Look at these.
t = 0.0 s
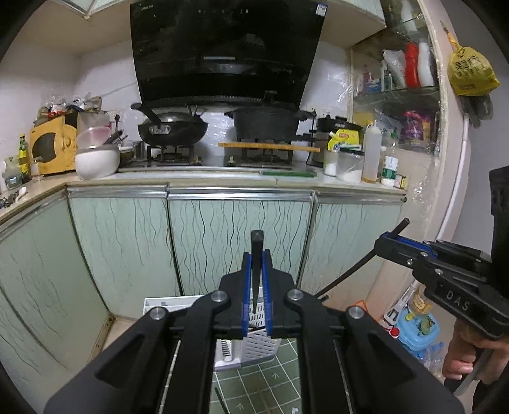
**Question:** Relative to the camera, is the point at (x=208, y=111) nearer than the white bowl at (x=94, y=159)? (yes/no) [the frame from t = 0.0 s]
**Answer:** no

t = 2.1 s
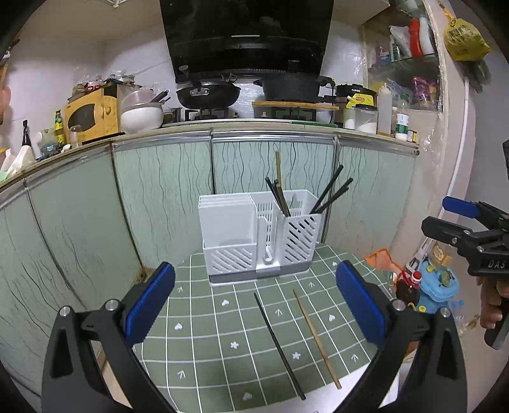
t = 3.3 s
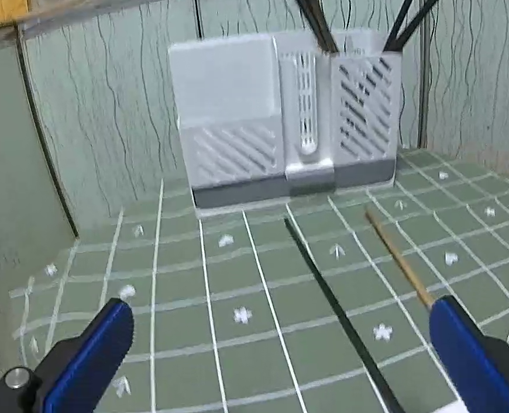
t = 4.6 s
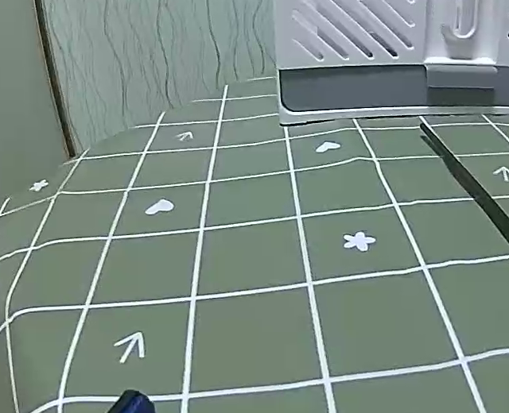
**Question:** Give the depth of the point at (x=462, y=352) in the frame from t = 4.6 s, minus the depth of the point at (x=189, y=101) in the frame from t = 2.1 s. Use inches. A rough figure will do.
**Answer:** -24 inches

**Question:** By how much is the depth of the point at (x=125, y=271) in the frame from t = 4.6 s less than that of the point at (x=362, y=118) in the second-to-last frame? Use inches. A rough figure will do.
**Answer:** 6 inches

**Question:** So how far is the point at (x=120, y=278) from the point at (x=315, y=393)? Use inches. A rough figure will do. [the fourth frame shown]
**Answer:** approx. 4 inches

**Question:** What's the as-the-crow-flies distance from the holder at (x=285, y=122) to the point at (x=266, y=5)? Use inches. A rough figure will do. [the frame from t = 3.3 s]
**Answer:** approx. 15 inches

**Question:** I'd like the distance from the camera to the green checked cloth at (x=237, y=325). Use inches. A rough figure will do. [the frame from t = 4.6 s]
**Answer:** approx. 7 inches

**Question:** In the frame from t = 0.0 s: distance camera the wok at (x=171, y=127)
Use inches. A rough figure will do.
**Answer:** approx. 25 inches

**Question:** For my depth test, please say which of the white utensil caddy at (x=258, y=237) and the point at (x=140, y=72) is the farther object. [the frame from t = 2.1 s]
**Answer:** the point at (x=140, y=72)

